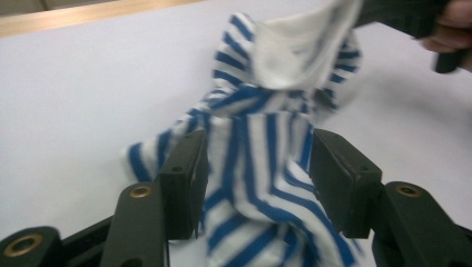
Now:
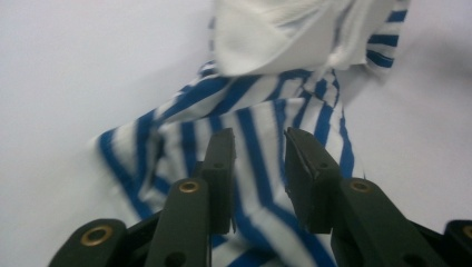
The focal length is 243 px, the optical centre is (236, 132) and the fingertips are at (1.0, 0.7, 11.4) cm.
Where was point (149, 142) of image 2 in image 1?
[167, 152]
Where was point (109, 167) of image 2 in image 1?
[136, 171]
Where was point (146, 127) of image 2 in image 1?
[165, 141]
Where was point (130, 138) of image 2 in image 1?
[153, 149]
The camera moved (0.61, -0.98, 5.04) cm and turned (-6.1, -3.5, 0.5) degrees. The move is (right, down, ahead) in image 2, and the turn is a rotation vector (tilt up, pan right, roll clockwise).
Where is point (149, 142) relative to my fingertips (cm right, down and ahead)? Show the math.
Same point in image 1: (167, 152)
Lens distortion: small
Corrected for the turn = (167, 152) rotated by (6.1, 3.5, -0.5) degrees = (183, 126)
Disparity in x = 183 - 149 = 34 px
Pixels from centre = 183 - 236 = -53 px
Depth = (focal length * move right - pixels from centre * move ahead) / disparity = (243 * 0.61 - (-53) * 5.04) / 34 = (148.23 - (-267.12)) / 34 = 415.35 / 34 = 12.2 cm
Right of the camera = (x - centre x) * depth / focal length = (149 - 236) * 12.2 / 243 = -4.4 cm
Down from the camera = (y - centre y) * depth / focal length = (142 - 132) * 12.2 / 243 = 0.5 cm
Offset = (right, down, depth) - fingertips = (-4.4, 0.5, 12.2) - (1.0, 0.7, 11.4) = (-5.4, -0.2, 0.8) cm
Is that point where the fingertips would close? no
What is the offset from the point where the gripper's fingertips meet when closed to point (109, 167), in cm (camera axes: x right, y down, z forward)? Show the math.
Same point in image 1: (136, 171)
Lens distortion: small
Corrected for the turn = (136, 171) rotated by (6.1, 3.5, -0.5) degrees = (154, 145)
Disparity in x = 154 - 109 = 45 px
Pixels from centre = 154 - 236 = -82 px
Depth = (focal length * move right - pixels from centre * move ahead) / disparity = (243 * 0.61 - (-82) * 5.04) / 45 = (148.23 - (-413.28)) / 45 = 561.51 / 45 = 12.5 cm
Right of the camera = (x - centre x) * depth / focal length = (109 - 236) * 12.5 / 243 = -6.5 cm
Down from the camera = (y - centre y) * depth / focal length = (167 - 132) * 12.5 / 243 = 1.8 cm
Offset = (right, down, depth) - fingertips = (-6.5, 1.8, 12.5) - (1.0, 0.7, 11.4) = (-7.5, 1.1, 1.1) cm
Is that point where the fingertips would close? no
